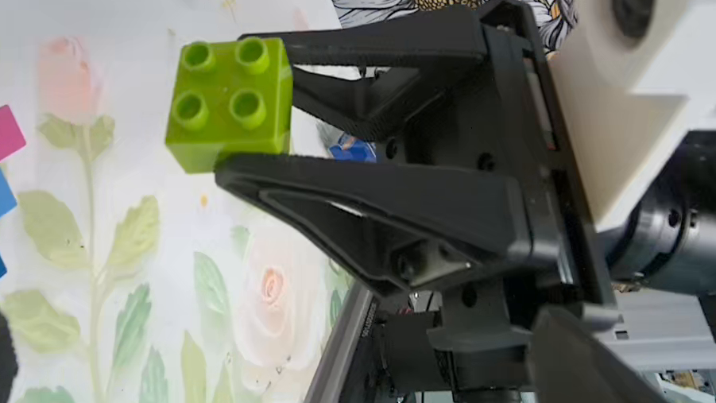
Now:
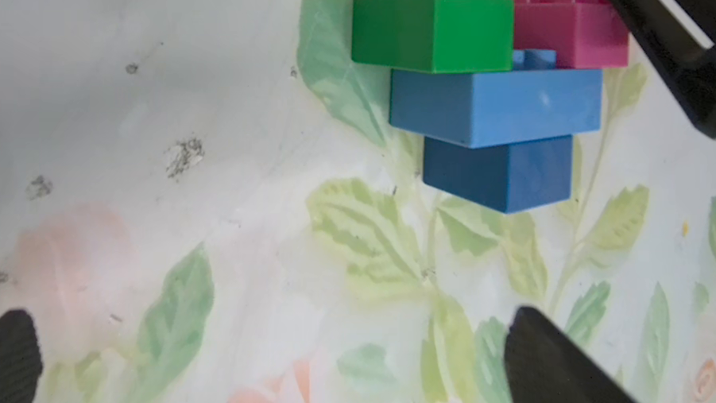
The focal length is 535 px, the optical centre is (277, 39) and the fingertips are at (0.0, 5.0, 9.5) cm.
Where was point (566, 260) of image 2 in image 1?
[93, 294]
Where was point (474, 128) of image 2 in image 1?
out of view
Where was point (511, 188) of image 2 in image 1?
out of view
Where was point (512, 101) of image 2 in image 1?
out of view
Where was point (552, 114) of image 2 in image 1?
out of view
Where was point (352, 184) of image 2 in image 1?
out of view
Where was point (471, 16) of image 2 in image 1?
out of view
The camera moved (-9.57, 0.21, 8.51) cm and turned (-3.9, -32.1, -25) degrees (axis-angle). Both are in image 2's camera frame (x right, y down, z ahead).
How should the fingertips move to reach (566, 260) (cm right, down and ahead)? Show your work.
In image 1: (93, 294)
Lens distortion: small
Without the rotation = (93, 294) rotated by (3.9, 32.1, 25) degrees = (318, 205)
Shift in x = 318 - 566 = -248 px
Pixels from centre = 318 - 277 = 41 px
Depth = (focal length · move right - pixels from centre · move ahead) / shift = (535 · (-9.57) - 41 · 8.51) / (-248) = (-5119.95 - 348.91) / (-248) = -5468.86 / (-248) = 22.1 cm
Right of the camera ≈ 12.0 cm
Down from the camera ≈ 8.6 cm
Offset = (right, down, depth) - fingertips = (12.0, 8.6, 22.1) - (0.0, 5.0, 9.5) = (12.0, 3.6, 12.6) cm
Between the fingers? no
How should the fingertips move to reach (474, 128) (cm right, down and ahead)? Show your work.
In image 1: out of view, so can't triangulate
Depth by eye ≈ 14.5 cm
Right of the camera = (x - centre x) · depth / focal length = (474 - 277) · 14.5 / 535 = 5.3 cm
Down from the camera = (y - centre y) · depth / focal length = (128 - 39) · 14.5 / 535 = 2.4 cm
Offset = (right, down, depth) - fingertips = (5.3, 2.4, 14.5) - (0.0, 5.0, 9.5) = (5.3, -2.6, 5.0) cm
Between the fingers? no
